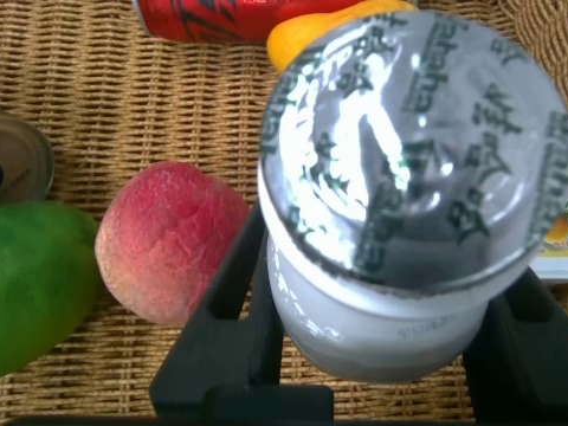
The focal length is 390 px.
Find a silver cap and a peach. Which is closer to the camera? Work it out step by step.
Silver cap: at (410, 178), depth ≈ 6.0 cm
Peach: at (168, 241), depth ≈ 13.8 cm
Compare the depths: 6.0 < 13.8
Answer: silver cap
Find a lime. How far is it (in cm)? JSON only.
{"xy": [19, 284], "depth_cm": 14.3}
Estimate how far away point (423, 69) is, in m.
0.064
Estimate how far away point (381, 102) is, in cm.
6.3
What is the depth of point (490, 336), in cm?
9.3
